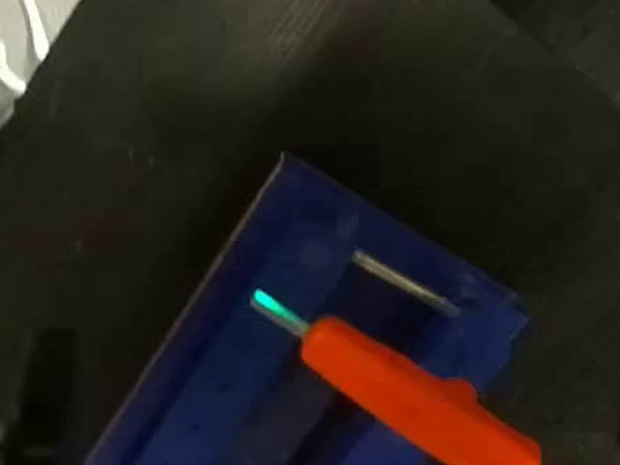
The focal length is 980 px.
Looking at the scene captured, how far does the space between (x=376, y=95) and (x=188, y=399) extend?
0.169 metres

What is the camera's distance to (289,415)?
474mm

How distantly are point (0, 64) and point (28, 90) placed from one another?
0.057 feet

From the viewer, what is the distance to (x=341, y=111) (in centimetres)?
44.5

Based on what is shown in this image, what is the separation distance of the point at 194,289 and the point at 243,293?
0.083 feet

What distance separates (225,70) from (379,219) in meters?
0.096

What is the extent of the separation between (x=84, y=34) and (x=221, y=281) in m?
0.128

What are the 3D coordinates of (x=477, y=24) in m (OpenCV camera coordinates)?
(0.069, -0.086, 0.434)

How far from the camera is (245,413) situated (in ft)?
1.558

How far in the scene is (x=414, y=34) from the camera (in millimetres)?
436

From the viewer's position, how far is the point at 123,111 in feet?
1.477

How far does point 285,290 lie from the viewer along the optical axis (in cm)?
45.8

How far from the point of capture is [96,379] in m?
0.482

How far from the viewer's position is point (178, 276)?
1.533 feet

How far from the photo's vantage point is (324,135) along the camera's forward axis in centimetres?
44.8

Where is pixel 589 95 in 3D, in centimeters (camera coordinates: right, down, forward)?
(11.6, -5.7, 43.8)

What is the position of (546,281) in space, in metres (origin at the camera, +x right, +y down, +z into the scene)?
(0.105, 0.023, 0.460)
